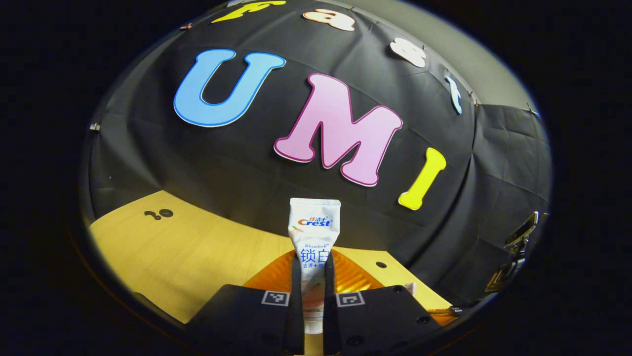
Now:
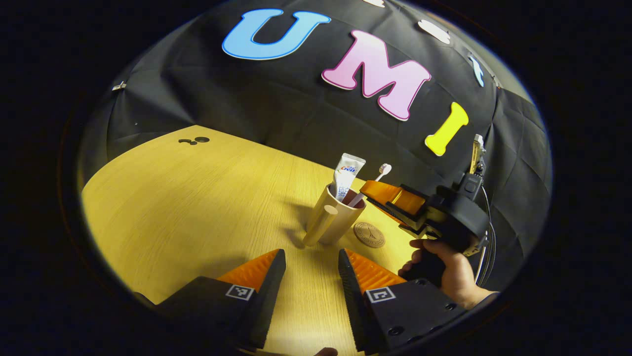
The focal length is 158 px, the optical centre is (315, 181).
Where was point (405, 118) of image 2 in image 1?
[373, 184]
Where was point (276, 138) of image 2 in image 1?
[237, 213]
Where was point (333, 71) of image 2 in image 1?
[286, 140]
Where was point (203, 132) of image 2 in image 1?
[167, 203]
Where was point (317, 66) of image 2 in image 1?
[270, 134]
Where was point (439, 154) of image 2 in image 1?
[416, 208]
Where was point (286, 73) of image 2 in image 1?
[239, 146]
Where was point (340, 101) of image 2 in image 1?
[299, 176]
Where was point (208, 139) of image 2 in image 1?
[172, 213]
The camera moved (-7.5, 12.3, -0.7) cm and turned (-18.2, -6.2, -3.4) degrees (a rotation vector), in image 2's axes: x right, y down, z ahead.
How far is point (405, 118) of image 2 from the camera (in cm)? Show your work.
Match in image 1: (373, 184)
Lens distortion: too large to triangulate
Depth ≈ 47.3 cm
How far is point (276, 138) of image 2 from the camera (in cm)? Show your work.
Match in image 1: (237, 213)
Lens distortion: too large to triangulate
Depth ≈ 54.0 cm
